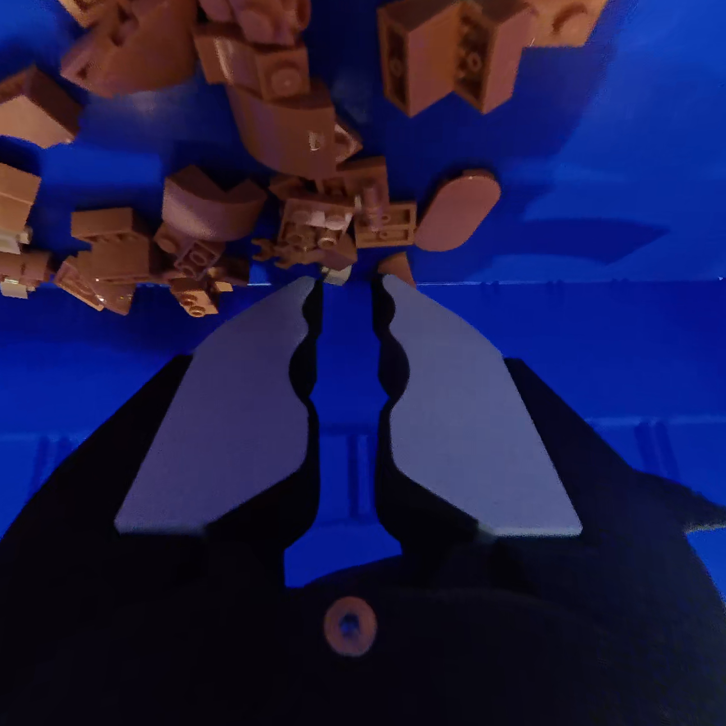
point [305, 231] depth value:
11 cm
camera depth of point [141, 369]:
14 cm
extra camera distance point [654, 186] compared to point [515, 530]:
4 cm
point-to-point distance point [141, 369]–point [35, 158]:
7 cm
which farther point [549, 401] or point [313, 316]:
Point [313, 316]
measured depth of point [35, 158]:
9 cm
